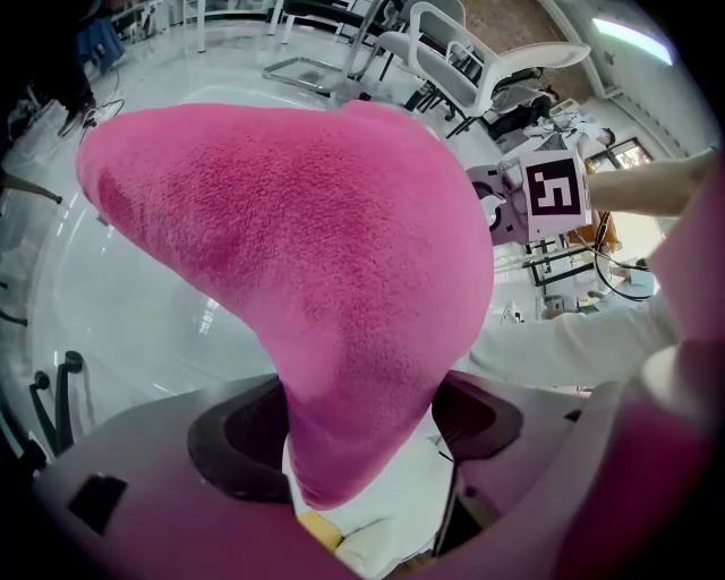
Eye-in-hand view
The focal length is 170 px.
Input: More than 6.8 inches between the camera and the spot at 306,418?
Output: no
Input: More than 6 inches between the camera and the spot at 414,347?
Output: no
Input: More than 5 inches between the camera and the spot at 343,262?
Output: no
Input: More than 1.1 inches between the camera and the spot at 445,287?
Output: yes
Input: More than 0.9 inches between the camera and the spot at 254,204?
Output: yes
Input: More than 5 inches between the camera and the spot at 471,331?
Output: no
